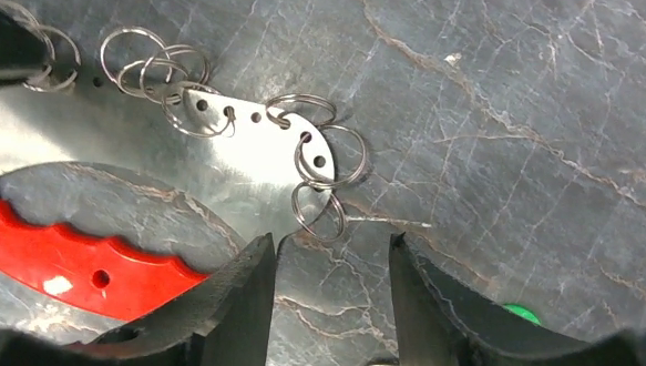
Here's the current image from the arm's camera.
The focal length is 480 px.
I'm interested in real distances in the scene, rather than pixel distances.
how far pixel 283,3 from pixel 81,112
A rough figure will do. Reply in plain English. That's roughly 84 millimeters.
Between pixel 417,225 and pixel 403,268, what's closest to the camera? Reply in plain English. Should be pixel 403,268.
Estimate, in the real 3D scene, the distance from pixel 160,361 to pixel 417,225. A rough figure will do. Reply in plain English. About 122 millimeters.
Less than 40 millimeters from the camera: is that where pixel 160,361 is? Nope
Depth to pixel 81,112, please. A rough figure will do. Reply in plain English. I'd estimate 178 millimeters.
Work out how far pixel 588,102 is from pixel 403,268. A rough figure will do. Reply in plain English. 90 millimeters or so.
